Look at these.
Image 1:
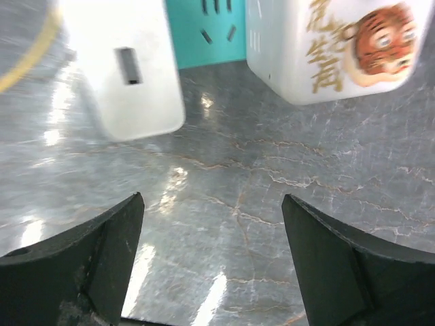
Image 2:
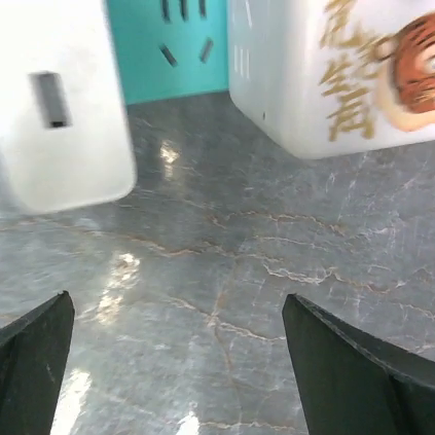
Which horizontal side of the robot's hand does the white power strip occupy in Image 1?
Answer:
left
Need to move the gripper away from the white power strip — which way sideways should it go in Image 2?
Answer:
right
